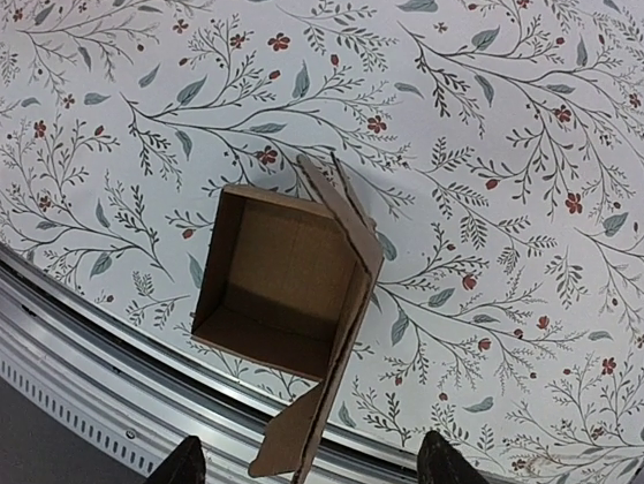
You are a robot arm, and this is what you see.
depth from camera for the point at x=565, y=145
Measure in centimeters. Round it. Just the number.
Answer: 28
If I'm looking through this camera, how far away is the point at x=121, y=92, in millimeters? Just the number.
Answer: 306
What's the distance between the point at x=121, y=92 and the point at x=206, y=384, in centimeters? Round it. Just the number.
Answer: 28
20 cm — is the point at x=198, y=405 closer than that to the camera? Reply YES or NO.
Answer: NO
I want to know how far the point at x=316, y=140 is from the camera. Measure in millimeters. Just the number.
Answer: 298
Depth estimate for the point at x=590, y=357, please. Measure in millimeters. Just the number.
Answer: 296
